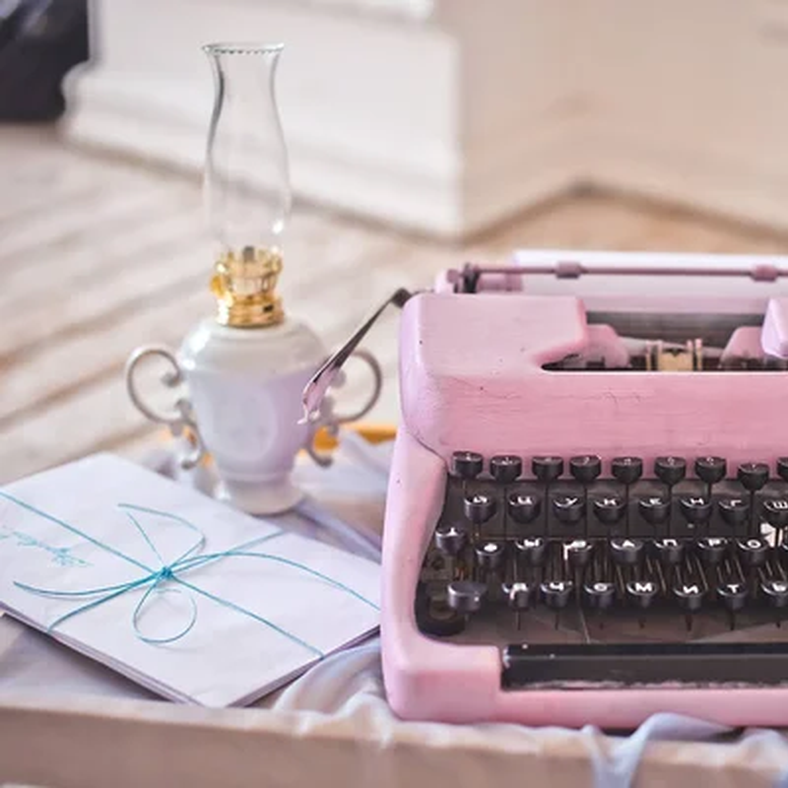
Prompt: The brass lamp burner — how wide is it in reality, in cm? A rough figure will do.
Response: 4cm

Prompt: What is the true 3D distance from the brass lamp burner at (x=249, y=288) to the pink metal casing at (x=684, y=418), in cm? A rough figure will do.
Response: 24cm

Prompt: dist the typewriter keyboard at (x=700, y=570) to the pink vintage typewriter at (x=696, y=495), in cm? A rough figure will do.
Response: 4cm

